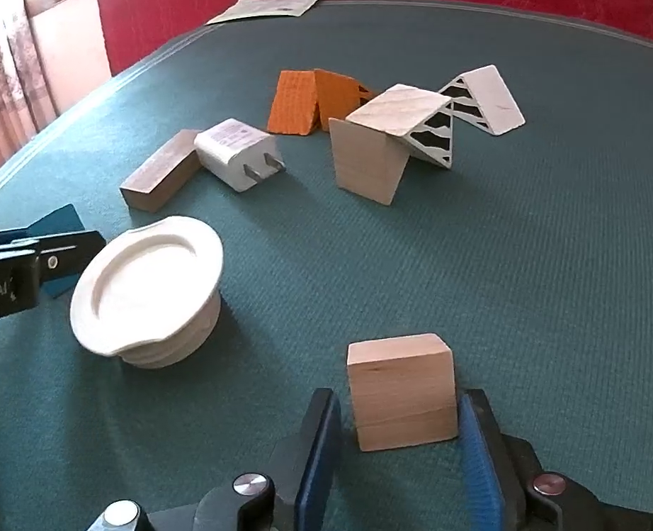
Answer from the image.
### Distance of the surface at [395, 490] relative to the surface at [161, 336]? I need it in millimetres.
around 83 mm

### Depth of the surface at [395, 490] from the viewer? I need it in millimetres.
around 107 mm

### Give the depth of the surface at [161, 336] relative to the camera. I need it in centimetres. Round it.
around 13 cm

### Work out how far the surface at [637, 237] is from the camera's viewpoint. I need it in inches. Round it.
around 6 in

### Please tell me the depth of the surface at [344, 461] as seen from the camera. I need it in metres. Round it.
around 0.12 m

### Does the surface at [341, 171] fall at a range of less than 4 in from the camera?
no

